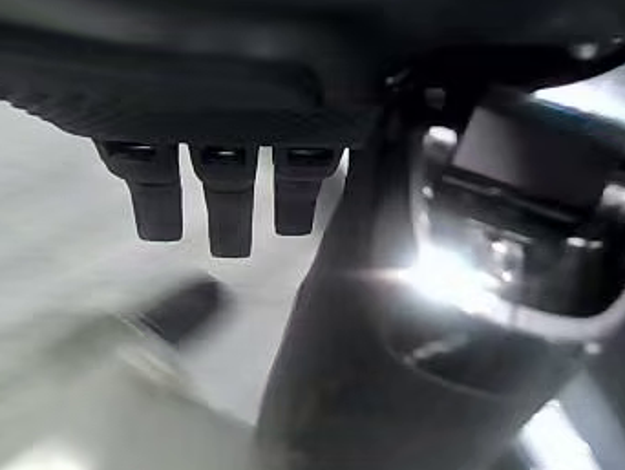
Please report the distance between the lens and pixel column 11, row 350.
Roughly 49.6 centimeters.
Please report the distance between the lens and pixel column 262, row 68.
Roughly 6.4 centimeters.
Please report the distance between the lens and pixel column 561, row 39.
Roughly 6.2 centimeters.
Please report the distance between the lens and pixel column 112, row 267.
Roughly 55.2 centimeters.
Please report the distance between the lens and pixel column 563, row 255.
Roughly 6.7 centimeters.
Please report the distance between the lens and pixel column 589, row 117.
Roughly 6.6 centimeters.
